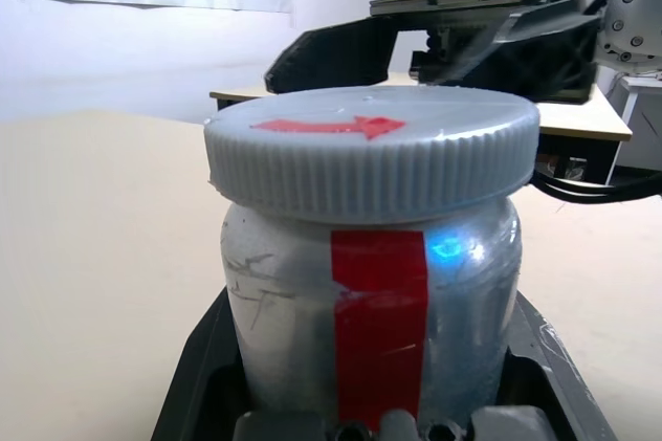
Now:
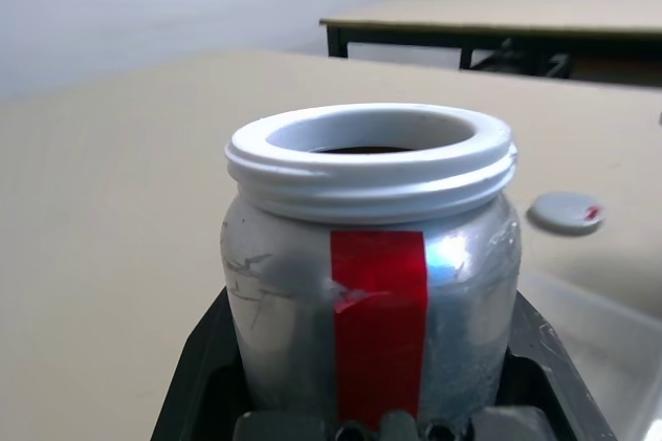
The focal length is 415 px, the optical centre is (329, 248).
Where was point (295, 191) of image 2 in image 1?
moved
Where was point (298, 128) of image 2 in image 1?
moved
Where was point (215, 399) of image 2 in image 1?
on the gripper
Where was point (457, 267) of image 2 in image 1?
moved
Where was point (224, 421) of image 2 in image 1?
on the gripper
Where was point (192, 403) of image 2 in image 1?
on the gripper
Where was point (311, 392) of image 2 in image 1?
on the gripper
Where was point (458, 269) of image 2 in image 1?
moved
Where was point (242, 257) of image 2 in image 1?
on the gripper
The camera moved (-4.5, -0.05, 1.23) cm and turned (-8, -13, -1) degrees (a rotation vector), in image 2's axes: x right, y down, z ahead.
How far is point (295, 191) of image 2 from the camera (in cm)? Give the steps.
Match in image 1: it moved, so can't triangulate
Depth ≈ 6.1 cm
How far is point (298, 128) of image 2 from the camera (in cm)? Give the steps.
Match in image 1: it moved, so can't triangulate
Depth ≈ 8.7 cm
